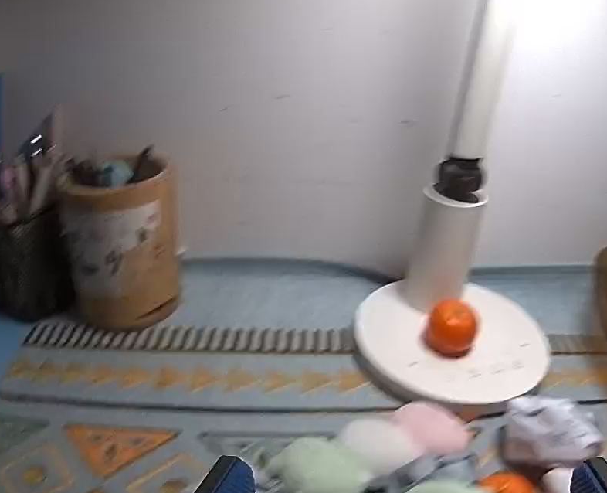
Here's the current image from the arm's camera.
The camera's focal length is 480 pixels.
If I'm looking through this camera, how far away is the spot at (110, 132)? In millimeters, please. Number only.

392

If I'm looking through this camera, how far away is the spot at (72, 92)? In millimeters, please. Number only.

376

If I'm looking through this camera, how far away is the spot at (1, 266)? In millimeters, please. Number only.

373

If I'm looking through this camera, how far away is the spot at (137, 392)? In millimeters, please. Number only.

313

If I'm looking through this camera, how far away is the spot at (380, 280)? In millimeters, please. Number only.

445

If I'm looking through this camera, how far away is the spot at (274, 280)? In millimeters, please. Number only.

440

